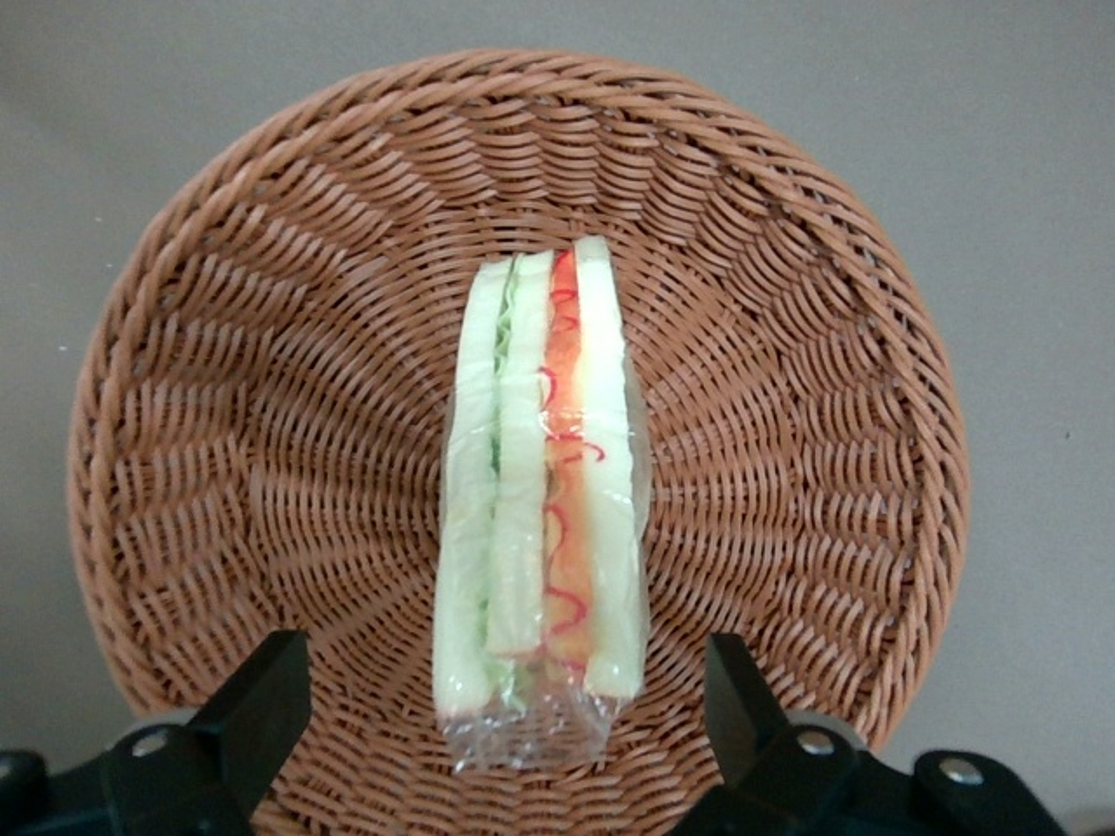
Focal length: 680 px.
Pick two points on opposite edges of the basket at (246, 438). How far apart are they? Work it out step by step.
Physical size ≈ 28.7 cm
Opposite edges: (70, 443), (964, 443)
Apparent size = 964 - 70 = 894 px
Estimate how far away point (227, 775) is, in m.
0.112
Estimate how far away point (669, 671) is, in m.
0.273
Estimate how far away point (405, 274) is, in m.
0.252
